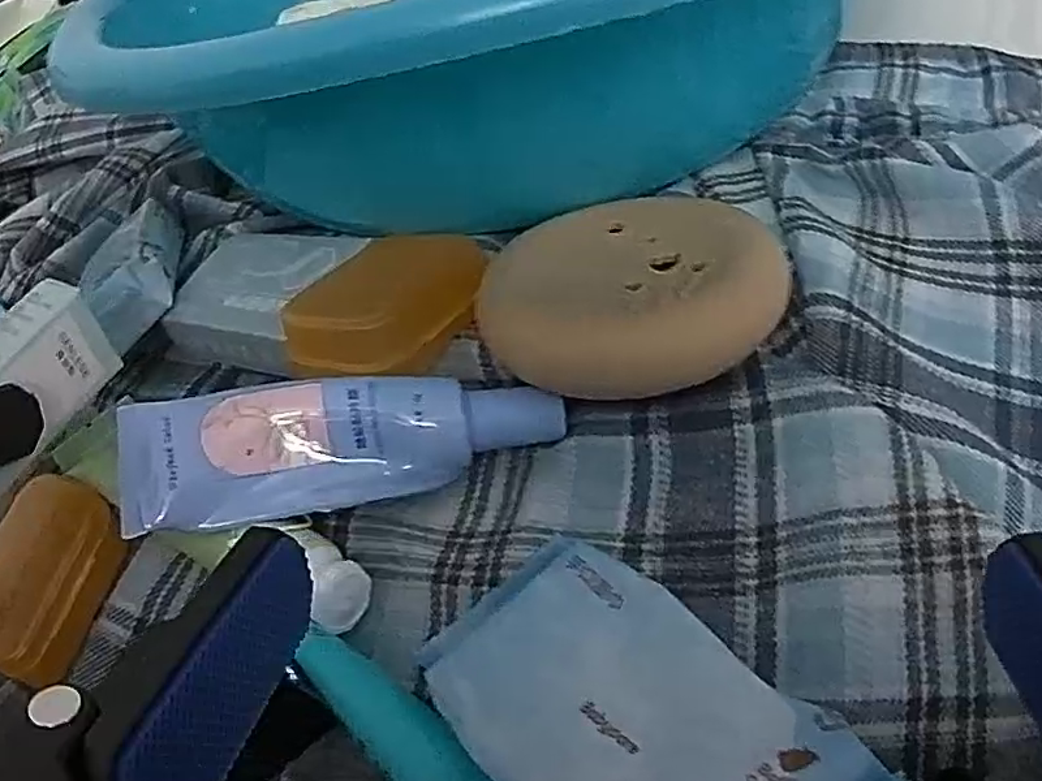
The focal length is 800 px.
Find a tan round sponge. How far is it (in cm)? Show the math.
Pixel: (632, 296)
Edge pixels: (476, 319), (792, 280)
Apparent size = sqrt((792 - 476)^2 + (319 - 280)^2) = 318 px
Physical size ≈ 7.9 cm
Distance = focal length * physical size / apparent size = 800 * 7.9 / 318 = 19.9 cm
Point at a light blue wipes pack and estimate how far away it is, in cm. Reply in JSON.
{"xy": [658, 725], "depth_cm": 11.6}
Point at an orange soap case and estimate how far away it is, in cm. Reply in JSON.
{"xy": [384, 309], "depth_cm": 19.3}
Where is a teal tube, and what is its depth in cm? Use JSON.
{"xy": [410, 738], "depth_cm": 12.8}
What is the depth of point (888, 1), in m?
0.348
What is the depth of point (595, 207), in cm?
23.3
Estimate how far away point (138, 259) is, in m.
0.223
